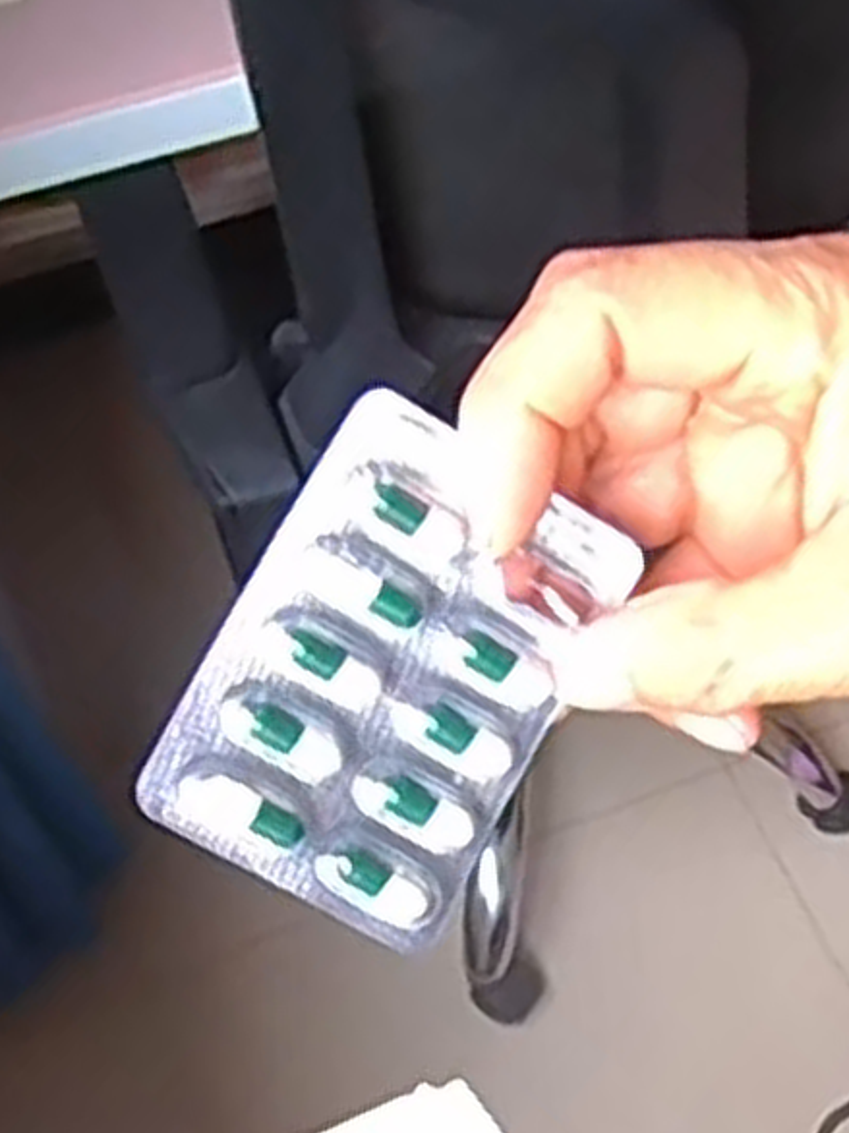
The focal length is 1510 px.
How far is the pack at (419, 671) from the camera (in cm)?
24.6
